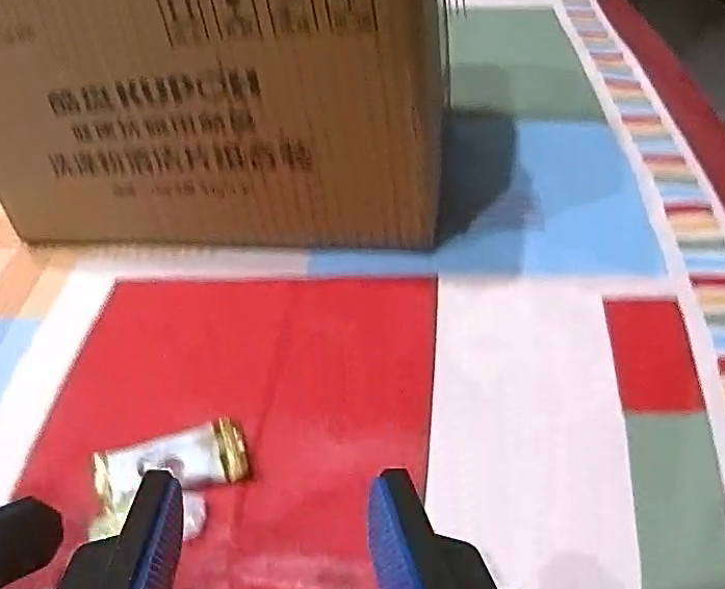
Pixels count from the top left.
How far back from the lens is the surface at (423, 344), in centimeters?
Roughly 25.4 cm
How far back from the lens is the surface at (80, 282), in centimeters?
Roughly 30.7 cm
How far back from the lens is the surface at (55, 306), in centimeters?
Roughly 29.6 cm
